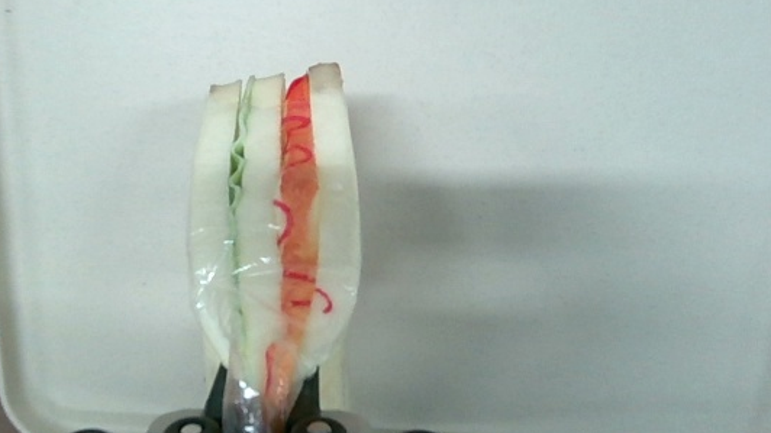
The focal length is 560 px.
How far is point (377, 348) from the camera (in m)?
0.27
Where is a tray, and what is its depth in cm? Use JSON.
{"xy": [549, 39], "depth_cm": 23.6}
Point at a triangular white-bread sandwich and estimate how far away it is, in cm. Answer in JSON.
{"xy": [276, 241], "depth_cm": 15.8}
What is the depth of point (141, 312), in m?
0.28
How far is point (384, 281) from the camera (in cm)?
26.3
